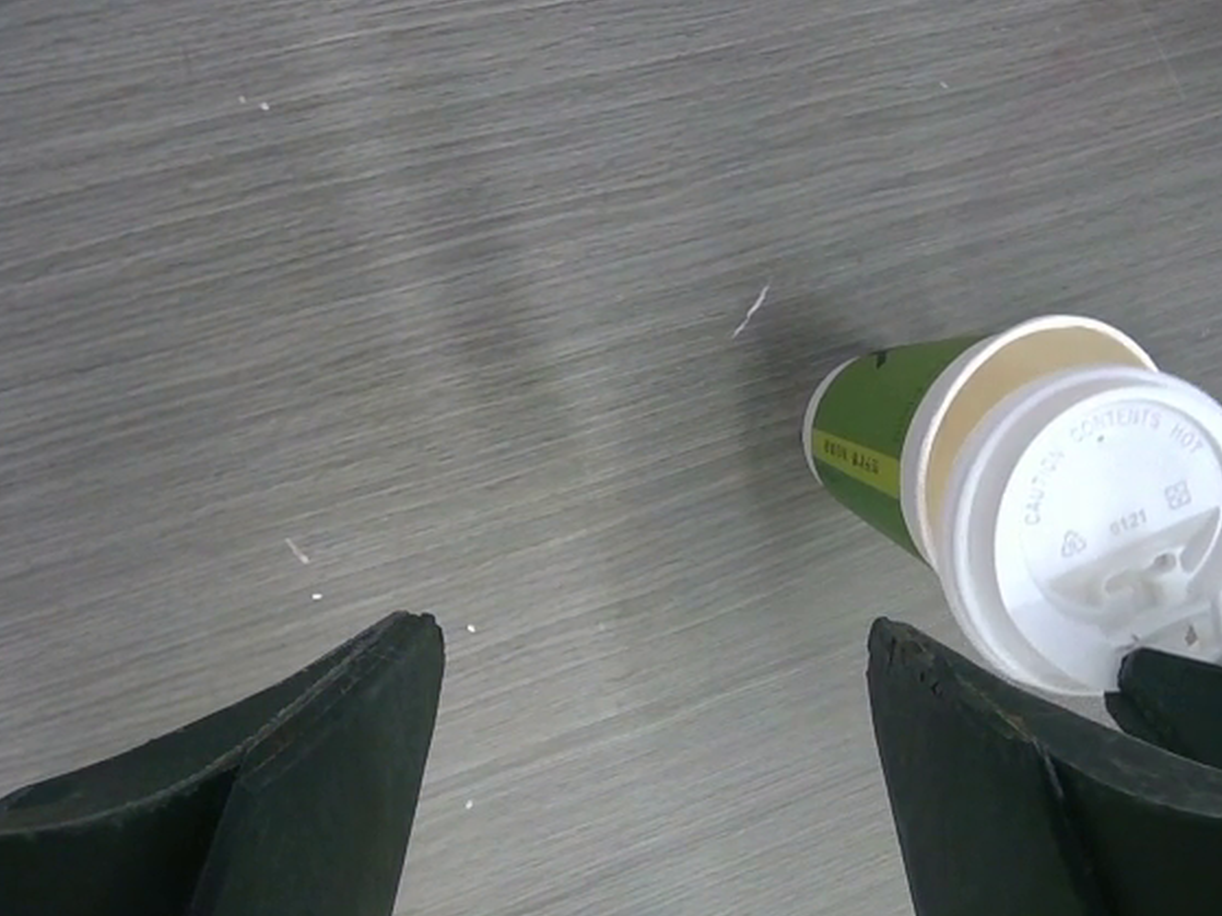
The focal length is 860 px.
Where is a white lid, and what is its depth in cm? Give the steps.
Pixel: (1109, 530)
Endpoints: (1059, 375), (1139, 645)
Size in the image = √((1139 − 1059)² + (645 − 375)²) = 282 px
Physical size ≈ 7.1 cm
Depth = focal length × physical size / size in the image = 860 × 7.1 / 282 = 21.7 cm
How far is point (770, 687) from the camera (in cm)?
36.2
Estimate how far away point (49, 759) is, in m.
0.293
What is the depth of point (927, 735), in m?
0.115
